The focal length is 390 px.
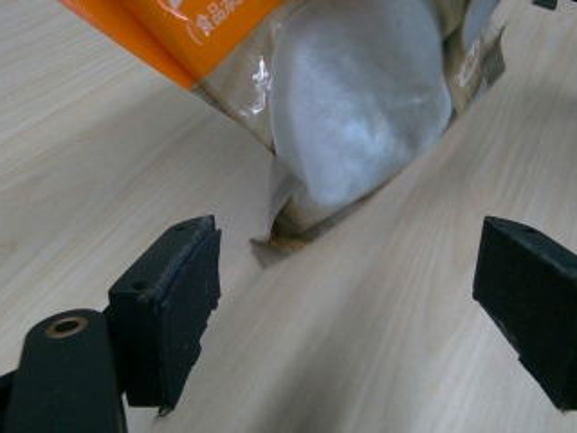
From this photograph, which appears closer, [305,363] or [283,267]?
[305,363]

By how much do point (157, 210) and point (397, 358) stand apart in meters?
0.121

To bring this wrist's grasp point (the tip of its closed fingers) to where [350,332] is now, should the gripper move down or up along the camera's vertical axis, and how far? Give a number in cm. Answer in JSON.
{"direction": "down", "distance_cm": 3.9}

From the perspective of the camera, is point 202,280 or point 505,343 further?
point 505,343

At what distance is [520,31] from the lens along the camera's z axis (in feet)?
1.028

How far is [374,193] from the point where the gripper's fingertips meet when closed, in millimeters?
90

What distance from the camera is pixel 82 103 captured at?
0.723 feet

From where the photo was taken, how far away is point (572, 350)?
0.067 m

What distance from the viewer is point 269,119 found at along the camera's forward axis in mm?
115

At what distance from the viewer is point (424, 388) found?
0.463 ft

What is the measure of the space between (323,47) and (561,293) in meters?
0.090

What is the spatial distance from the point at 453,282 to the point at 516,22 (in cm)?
27.9

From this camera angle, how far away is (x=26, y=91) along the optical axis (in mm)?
223

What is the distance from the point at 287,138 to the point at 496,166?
0.152m

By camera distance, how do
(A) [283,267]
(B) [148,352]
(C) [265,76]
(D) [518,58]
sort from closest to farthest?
(B) [148,352] → (C) [265,76] → (A) [283,267] → (D) [518,58]

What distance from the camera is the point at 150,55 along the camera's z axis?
0.320 feet

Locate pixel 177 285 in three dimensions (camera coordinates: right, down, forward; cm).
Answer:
(-2.0, 1.3, 7.3)

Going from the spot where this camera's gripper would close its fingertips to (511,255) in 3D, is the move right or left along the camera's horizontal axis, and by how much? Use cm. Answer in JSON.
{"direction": "right", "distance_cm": 3.2}

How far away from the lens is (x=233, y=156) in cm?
20.5

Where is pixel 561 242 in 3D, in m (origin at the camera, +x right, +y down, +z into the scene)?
(0.137, 0.013, 0.186)

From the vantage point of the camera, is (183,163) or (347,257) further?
(183,163)

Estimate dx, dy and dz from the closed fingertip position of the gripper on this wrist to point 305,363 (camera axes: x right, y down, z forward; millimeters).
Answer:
(-11, 48, 33)

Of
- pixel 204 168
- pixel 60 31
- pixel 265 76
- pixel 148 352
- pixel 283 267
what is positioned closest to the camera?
pixel 148 352

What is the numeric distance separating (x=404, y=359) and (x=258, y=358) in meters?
0.056

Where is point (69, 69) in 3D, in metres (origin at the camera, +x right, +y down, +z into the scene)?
(-0.129, -0.087, 0.237)

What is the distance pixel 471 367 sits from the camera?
0.147 metres

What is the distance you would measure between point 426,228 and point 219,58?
0.127 m
